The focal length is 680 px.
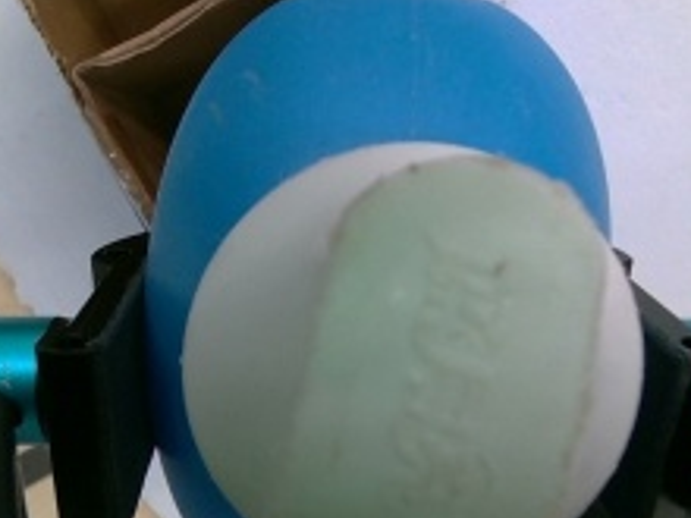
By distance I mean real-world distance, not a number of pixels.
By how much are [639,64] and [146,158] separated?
282 mm

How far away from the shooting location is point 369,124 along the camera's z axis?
0.079 meters

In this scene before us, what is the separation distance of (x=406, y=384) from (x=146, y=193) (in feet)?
0.572

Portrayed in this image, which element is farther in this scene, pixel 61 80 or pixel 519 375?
pixel 61 80

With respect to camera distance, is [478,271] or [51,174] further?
[51,174]

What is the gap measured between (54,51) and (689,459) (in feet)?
0.641

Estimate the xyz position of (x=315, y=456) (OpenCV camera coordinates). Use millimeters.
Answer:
(-3, 18, 60)

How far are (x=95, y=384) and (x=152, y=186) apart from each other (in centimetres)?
16.6

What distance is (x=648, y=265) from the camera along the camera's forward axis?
1.324ft

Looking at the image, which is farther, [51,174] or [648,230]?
[648,230]

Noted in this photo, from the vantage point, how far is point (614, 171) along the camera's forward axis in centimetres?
39.4

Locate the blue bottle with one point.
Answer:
(381, 127)

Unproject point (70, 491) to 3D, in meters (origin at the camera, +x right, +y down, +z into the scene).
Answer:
(-0.032, 0.027, 0.077)

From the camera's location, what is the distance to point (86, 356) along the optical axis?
0.239ft

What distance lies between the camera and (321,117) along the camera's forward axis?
0.080 meters

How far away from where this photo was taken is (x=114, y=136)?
212 millimetres

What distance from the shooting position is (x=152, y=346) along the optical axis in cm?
8.9

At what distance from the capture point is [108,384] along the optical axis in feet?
0.245
